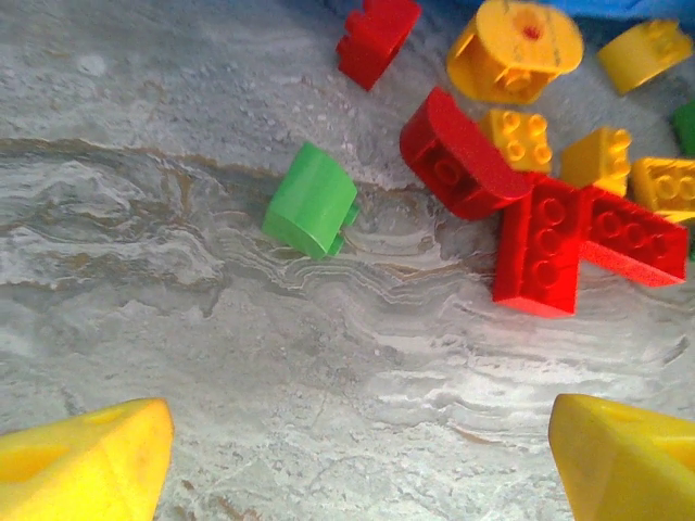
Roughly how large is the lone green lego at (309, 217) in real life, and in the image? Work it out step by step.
Physical span: about 4.0 cm
Opposite edges: (292, 248), (339, 164)
Apparent span = sqrt((339 - 292)^2 + (248 - 164)^2) = 96 px
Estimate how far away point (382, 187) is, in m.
0.205
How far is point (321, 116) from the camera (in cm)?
20.4
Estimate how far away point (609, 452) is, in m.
0.072
